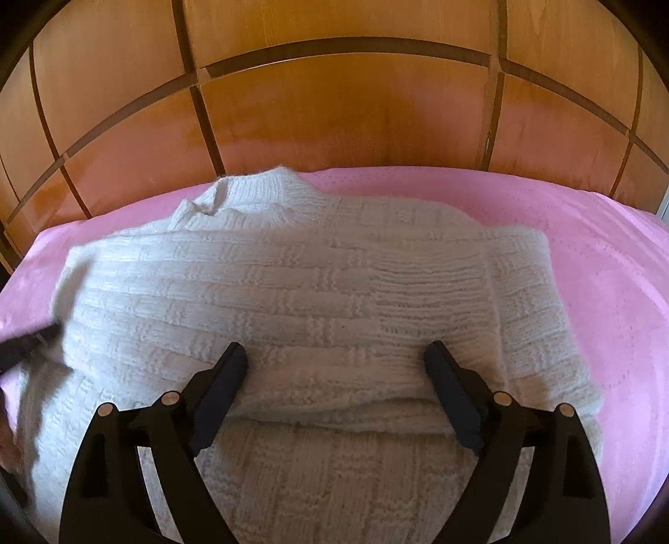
- depth at the wooden panelling near (334, 105) (millimeters): 250
- the cream knitted sweater near (318, 293) camera distance (millimeters): 135
- sensor-to-surface at (360, 398) distance (millimeters): 93
